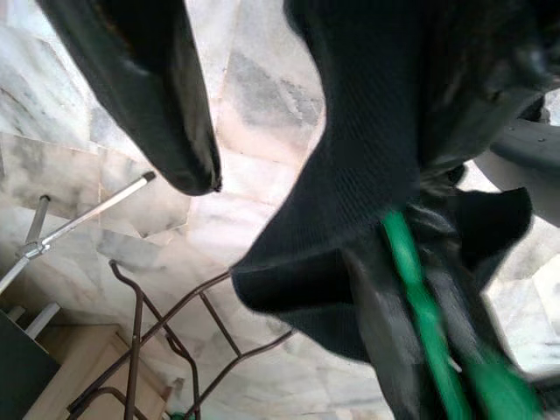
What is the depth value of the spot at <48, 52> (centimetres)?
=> 86.7
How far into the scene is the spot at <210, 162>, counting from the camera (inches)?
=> 3.5
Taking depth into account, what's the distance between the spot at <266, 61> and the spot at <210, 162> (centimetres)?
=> 77.1
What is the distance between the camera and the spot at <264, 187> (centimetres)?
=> 97.3
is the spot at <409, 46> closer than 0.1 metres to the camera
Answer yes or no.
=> Yes.
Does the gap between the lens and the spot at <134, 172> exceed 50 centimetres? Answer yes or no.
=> Yes.
